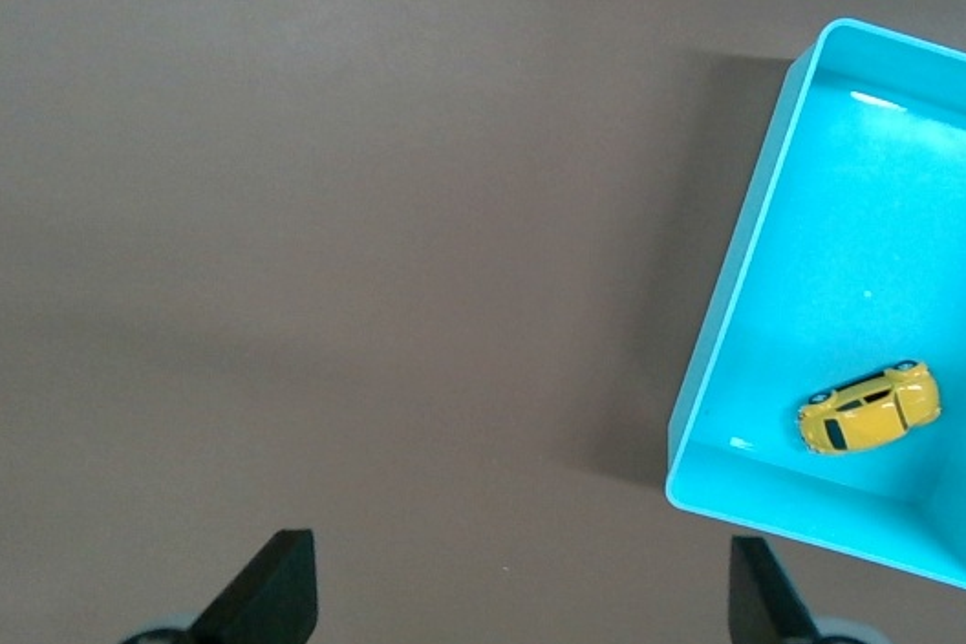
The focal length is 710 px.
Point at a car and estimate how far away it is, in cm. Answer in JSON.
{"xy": [869, 410], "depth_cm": 51.9}
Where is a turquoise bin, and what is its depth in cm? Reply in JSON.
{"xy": [950, 207], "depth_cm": 52.5}
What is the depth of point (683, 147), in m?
0.526
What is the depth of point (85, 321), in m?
0.570
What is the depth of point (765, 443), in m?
0.567
